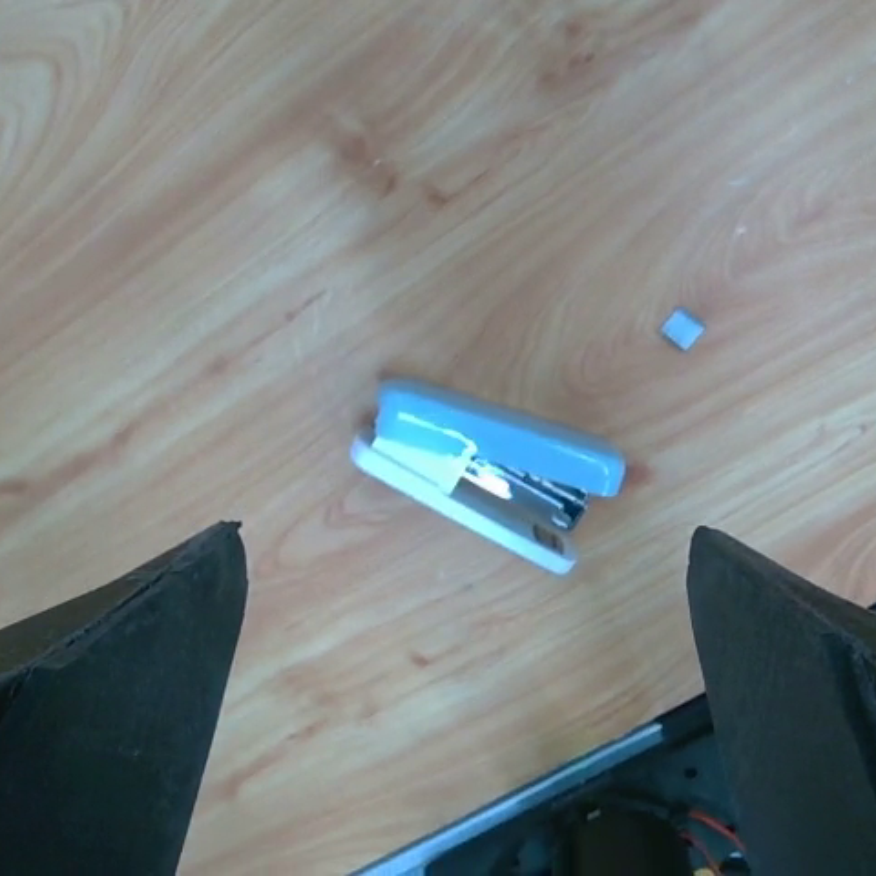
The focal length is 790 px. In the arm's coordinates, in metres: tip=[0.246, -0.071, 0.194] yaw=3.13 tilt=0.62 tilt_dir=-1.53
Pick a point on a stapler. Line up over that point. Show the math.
Stapler: at (504, 469)
Where the gripper would land: (484, 365)
Error right in the picture ≈ 0.008 m
Error up in the picture ≈ -0.037 m
Picture right, in the arm's axes = (cos(yaw), sin(yaw)) = (cos(3.13), sin(3.13)) = (-1.000, 0.012)
Picture up, in the arm's axes = (-sin(yaw), cos(yaw)) = (-0.012, -1.000)
Move = error right × picture right + error up × picture up = 0.008 × (-1.000, 0.012) + (-0.037) × (-0.012, -1.000) = (-0.008, 0.037) m
Target = tip + move = (0.246, -0.071) + (-0.008, 0.037) = (0.238, -0.034) m
Distance to move = √((-0.008)² + 0.037²) = 0.038 m
Lined up to begin with (within 0.02 m)? 0.038 ≥ 0.02, so no
